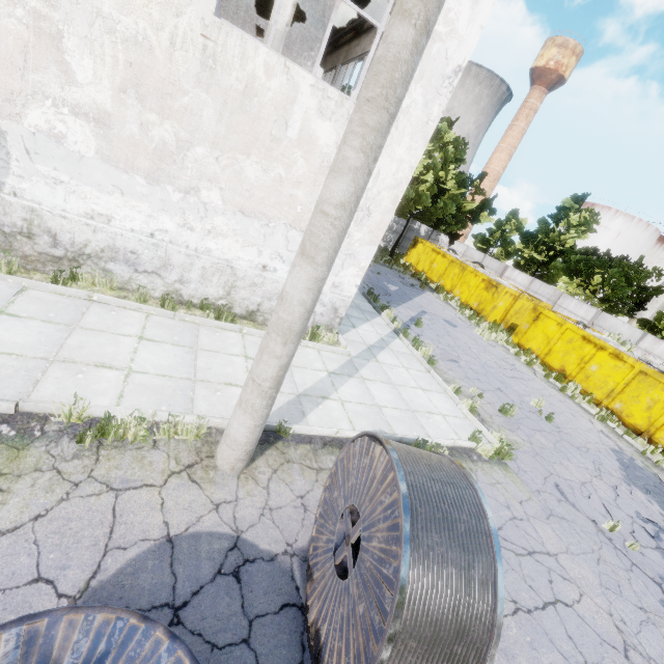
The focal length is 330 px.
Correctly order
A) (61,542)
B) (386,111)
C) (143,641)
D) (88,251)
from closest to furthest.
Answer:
(143,641) < (386,111) < (61,542) < (88,251)

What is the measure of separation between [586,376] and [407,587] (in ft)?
59.1

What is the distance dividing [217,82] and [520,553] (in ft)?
31.6

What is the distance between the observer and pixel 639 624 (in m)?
5.23

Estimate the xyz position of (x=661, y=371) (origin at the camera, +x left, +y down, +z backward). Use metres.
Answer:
(-14.18, 1.72, -14.29)

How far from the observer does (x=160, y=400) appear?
512 centimetres

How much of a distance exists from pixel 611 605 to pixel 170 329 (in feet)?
29.9

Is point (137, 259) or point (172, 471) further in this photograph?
point (137, 259)

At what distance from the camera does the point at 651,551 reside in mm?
7090

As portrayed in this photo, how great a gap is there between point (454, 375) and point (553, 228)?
1024 inches

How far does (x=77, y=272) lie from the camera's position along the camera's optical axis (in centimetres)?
686

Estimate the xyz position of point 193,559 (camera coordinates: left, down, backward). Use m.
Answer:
(1.46, 2.39, -3.49)

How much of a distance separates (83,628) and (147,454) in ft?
7.62

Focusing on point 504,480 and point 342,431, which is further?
point 504,480

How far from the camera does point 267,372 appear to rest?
12.7 ft

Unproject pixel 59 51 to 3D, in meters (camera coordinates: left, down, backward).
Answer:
(4.27, -4.40, -5.21)

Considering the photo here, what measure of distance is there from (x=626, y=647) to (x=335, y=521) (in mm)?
4980

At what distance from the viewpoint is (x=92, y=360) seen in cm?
522

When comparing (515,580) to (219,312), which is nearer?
(515,580)

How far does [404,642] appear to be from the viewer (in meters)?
2.26

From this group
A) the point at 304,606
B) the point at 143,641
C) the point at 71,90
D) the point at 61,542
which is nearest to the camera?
the point at 143,641

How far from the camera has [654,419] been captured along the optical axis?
13.5 meters

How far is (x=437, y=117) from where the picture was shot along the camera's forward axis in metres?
7.34
